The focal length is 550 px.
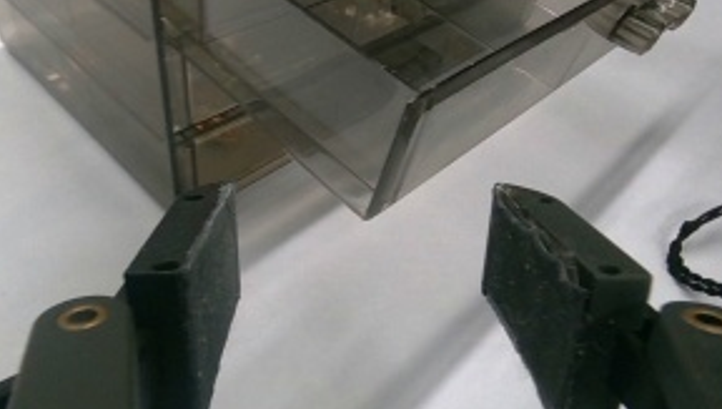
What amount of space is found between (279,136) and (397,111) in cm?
3.7

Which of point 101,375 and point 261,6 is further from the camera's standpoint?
point 261,6

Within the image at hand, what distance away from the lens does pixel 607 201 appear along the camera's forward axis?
23.9 centimetres

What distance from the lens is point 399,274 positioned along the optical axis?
0.19m

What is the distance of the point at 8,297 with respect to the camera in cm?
15.8

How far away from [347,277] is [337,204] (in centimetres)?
3.3

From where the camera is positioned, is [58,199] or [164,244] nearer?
[164,244]

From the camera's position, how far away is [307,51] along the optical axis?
0.11 m

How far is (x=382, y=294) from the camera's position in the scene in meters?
0.18

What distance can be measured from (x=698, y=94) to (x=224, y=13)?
287 mm

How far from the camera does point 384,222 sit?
0.21 meters

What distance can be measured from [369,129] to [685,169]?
21.8cm

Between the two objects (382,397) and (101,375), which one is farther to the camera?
(382,397)

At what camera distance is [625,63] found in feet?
1.05

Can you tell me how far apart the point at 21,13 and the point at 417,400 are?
197 millimetres

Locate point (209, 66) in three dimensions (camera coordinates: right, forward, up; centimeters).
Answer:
(-3.8, 13.8, 3.5)

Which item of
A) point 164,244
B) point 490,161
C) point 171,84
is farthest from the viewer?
point 490,161

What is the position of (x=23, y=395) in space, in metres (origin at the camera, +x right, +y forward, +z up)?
(-0.037, 0.057, -0.021)

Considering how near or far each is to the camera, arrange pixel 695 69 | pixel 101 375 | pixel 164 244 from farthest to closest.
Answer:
pixel 695 69, pixel 164 244, pixel 101 375

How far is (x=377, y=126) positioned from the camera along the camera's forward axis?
0.10 meters

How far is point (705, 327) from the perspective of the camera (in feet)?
0.23

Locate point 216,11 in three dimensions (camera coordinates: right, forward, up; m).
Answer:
(-0.033, 0.125, 0.044)

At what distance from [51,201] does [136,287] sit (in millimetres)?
135
